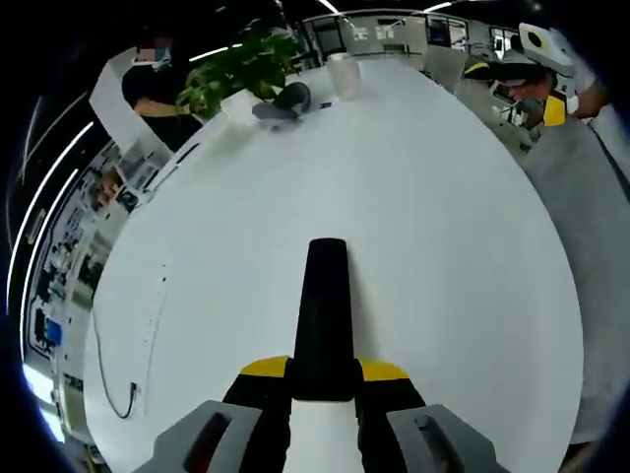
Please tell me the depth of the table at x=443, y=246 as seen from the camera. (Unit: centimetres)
The camera is 18.6 cm from the table at x=443, y=246.
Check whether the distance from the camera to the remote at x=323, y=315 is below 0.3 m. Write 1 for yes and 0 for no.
1
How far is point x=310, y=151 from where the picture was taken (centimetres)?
It's 33.2 cm away.
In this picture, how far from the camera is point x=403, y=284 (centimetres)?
That's 18.0 cm.
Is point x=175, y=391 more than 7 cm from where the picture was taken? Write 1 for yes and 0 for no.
1
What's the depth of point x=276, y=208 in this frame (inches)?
It's 10.8 in away.
